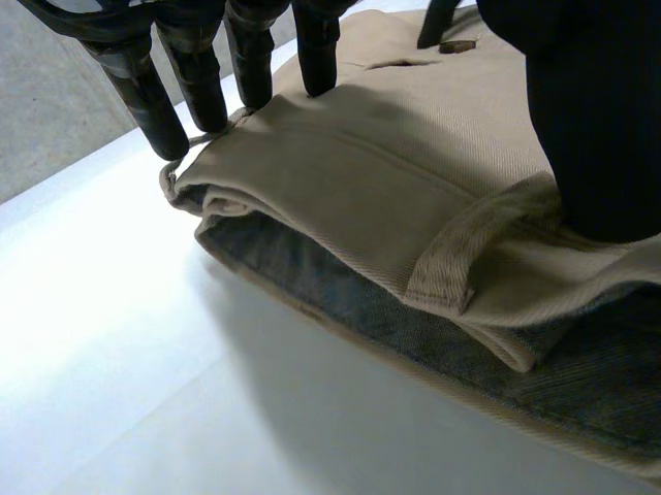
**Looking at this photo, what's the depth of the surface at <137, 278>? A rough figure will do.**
22 cm.

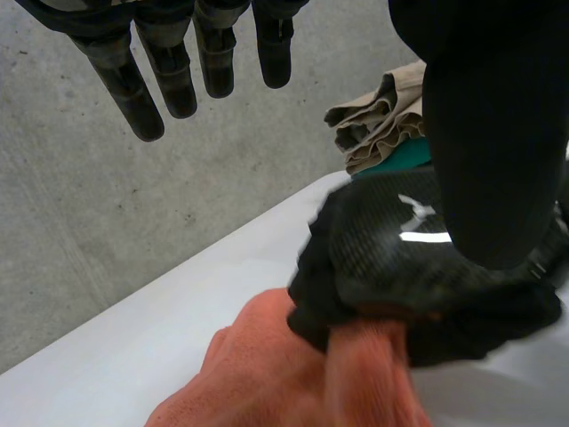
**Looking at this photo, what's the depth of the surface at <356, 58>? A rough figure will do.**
108 cm.

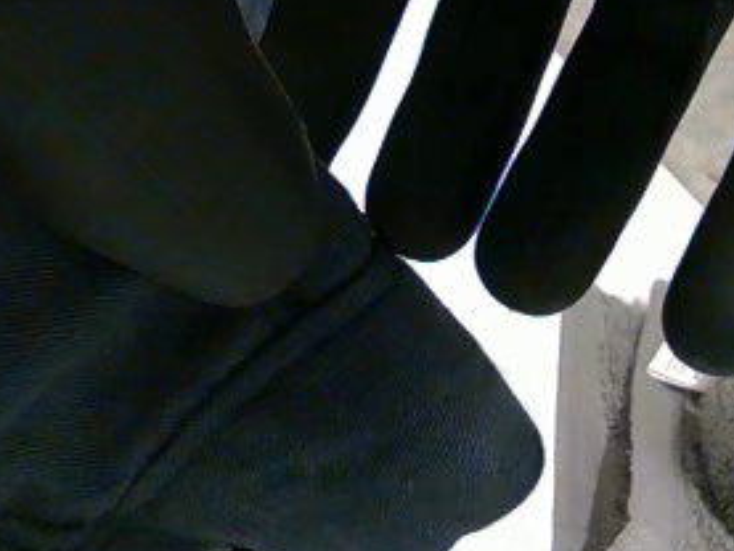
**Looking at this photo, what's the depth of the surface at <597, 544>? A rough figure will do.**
29 cm.

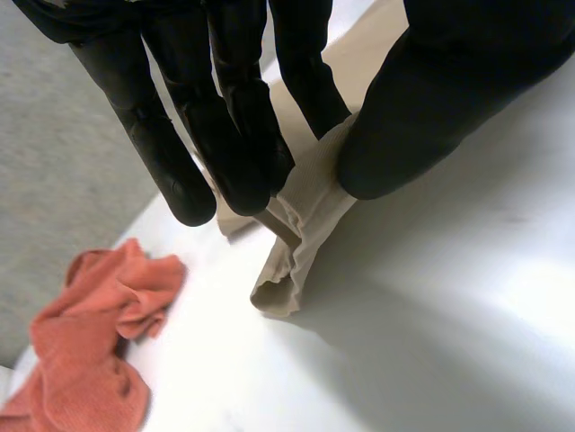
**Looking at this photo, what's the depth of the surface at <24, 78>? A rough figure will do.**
60 cm.

